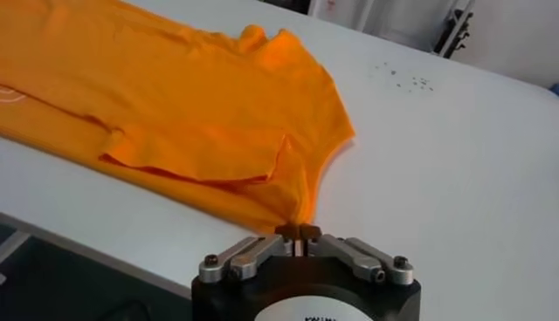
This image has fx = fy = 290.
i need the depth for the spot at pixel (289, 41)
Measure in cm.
47.6

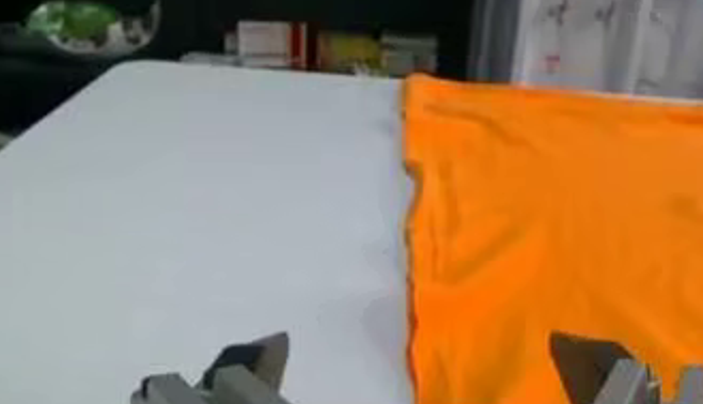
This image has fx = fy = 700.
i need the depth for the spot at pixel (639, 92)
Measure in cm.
192.5

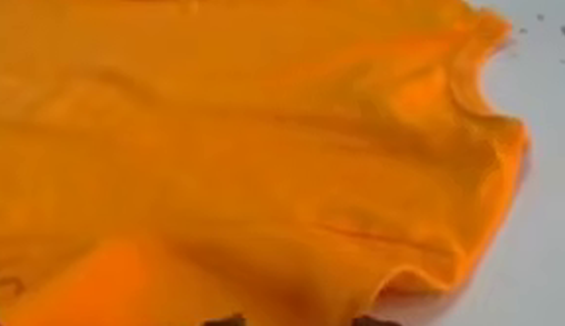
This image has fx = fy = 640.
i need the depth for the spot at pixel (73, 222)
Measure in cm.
30.9

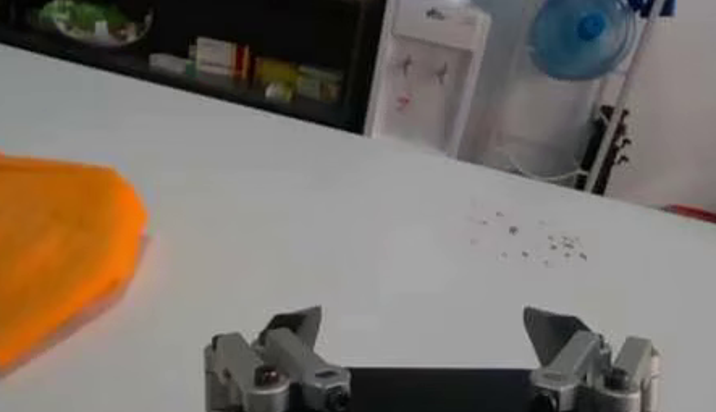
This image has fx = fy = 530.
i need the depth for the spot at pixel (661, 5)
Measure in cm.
133.7

